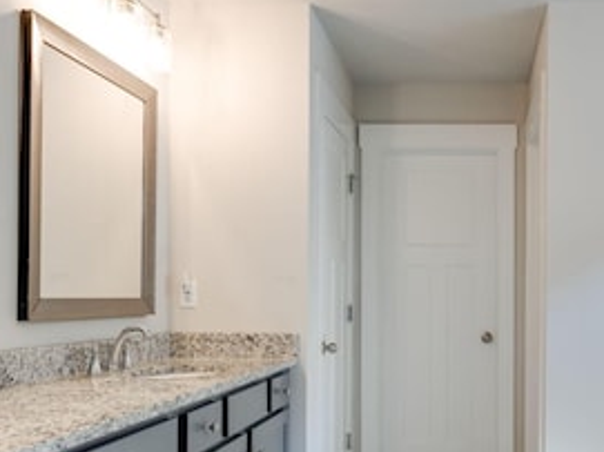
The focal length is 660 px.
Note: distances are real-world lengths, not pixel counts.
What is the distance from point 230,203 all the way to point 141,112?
0.47 meters

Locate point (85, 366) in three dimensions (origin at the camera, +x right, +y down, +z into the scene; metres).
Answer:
(-0.65, 0.46, 2.28)

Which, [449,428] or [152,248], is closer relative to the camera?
[152,248]

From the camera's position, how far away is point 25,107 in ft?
6.90

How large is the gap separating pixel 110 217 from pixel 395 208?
5.70ft

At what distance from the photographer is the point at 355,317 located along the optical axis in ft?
12.1

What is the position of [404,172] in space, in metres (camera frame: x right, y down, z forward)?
(0.60, -0.30, 3.77)

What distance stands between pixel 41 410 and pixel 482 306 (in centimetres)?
257

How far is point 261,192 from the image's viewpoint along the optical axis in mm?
2831

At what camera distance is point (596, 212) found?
2550mm

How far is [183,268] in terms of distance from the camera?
2887mm

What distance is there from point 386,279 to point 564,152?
143 centimetres

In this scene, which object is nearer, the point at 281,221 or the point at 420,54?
the point at 281,221

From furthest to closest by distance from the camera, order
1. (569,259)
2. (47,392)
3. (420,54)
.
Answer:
1. (420,54)
2. (569,259)
3. (47,392)

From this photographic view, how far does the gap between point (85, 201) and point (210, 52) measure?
936 millimetres

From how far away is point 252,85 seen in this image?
2.89 m

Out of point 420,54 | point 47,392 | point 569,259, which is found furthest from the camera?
point 420,54

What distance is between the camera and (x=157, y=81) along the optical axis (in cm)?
288

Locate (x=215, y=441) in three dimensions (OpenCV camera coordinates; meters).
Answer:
(-0.24, 0.63, 1.98)

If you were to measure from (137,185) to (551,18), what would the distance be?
176cm

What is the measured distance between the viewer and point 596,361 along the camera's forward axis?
97.7 inches

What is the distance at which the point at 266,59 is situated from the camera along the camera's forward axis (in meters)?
2.90

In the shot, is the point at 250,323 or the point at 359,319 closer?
the point at 250,323
